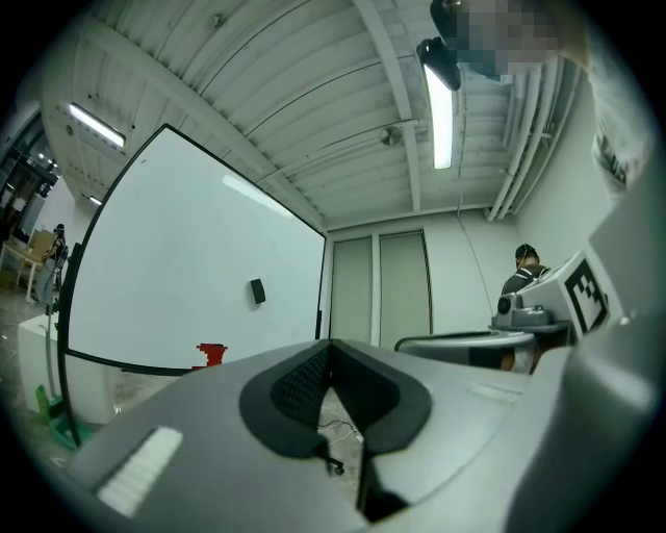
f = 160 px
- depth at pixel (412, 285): 6.7 ft
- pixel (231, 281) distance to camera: 1.8 ft
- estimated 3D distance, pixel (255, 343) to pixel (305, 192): 6.8 ft
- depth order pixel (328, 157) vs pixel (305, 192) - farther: pixel (305, 192)
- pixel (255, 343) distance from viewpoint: 2.0 ft
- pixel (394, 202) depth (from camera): 7.0 ft
